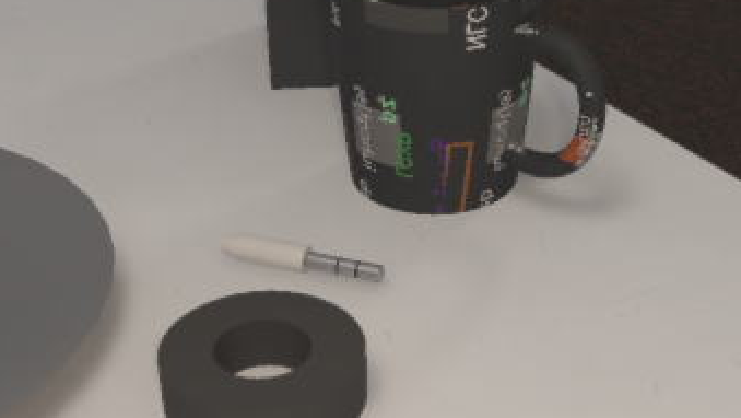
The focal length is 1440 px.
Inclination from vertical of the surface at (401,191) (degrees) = 6 degrees
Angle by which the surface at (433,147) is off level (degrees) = 85 degrees
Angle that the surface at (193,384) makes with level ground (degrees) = 1 degree
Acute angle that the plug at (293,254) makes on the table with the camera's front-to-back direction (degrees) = 68 degrees
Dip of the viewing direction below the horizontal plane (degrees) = 30 degrees
